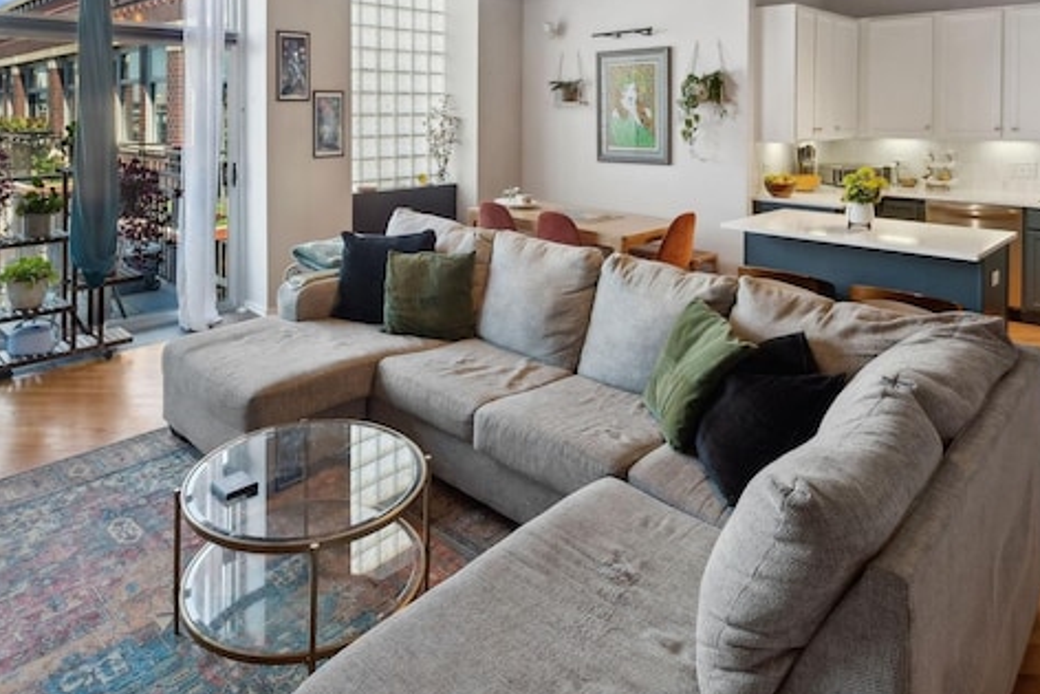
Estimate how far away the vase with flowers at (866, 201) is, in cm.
452.7
